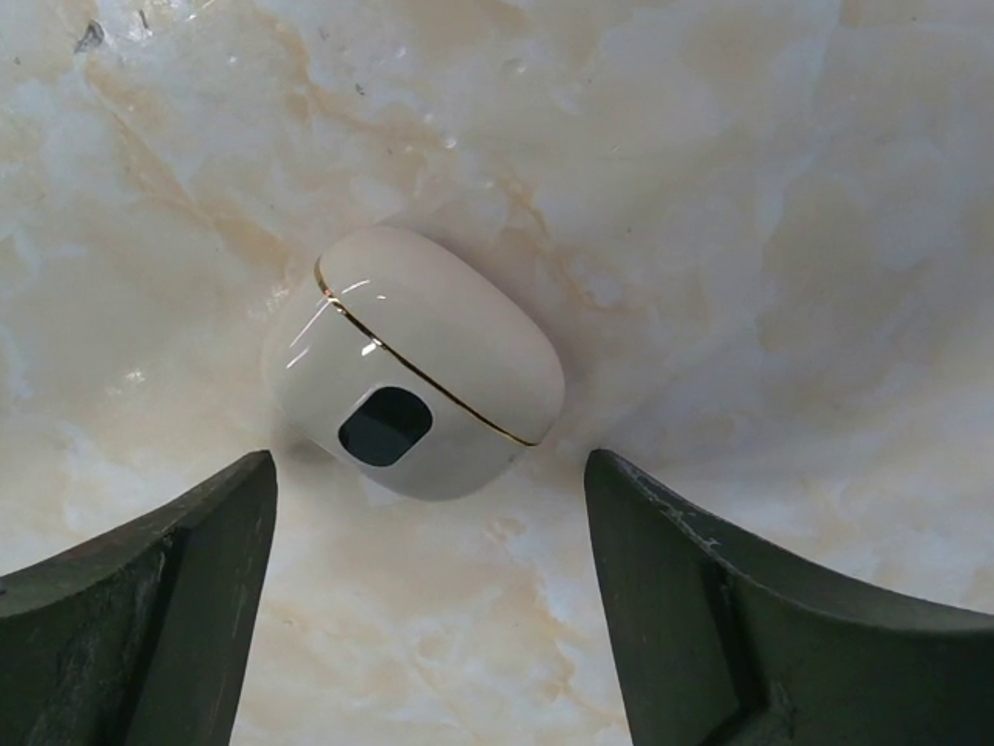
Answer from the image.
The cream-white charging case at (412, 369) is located 1.4 inches from the end effector's fingertips.
